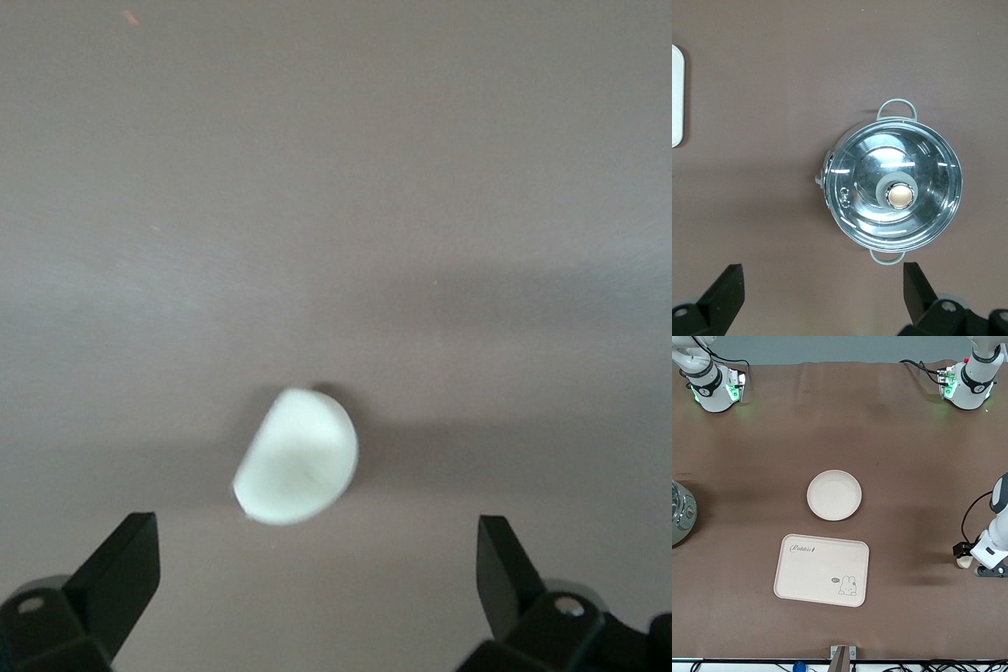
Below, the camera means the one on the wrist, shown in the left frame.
The gripper is lined up with the bun near (297, 455) once it moves 15 millimetres to the left and 1 millimetre up.
Depth-wise, along the approach, the bun near (297, 455) lies in front of the fingers by 91 millimetres.
